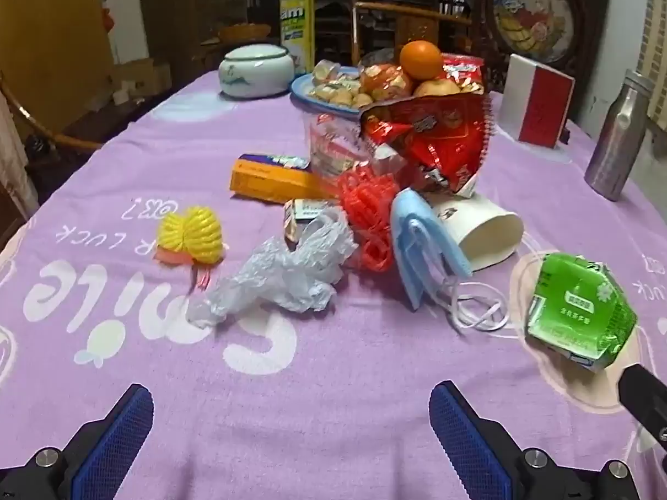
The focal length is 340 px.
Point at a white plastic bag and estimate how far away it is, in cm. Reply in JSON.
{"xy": [291, 279], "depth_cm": 20.2}
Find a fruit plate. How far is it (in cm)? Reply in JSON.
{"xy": [301, 88], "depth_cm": 50.7}
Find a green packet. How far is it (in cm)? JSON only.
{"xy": [582, 314], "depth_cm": 16.3}
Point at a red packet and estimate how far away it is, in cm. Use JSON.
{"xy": [442, 135], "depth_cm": 21.8}
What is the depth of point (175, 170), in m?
0.354
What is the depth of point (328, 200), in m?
0.268
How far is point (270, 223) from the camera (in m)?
0.283
